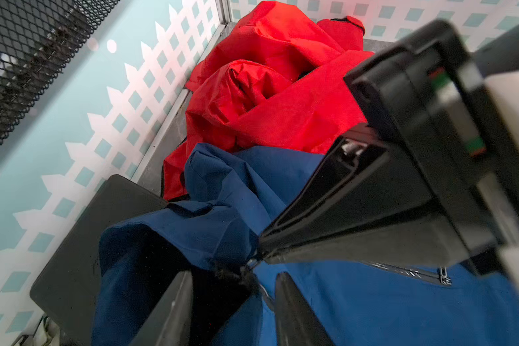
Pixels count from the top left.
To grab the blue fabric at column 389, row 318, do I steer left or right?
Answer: Right, that's it.
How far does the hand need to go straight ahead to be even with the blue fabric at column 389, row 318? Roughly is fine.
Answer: 5 inches more.
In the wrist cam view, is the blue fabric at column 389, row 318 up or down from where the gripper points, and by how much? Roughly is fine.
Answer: The blue fabric at column 389, row 318 is 10 inches down.
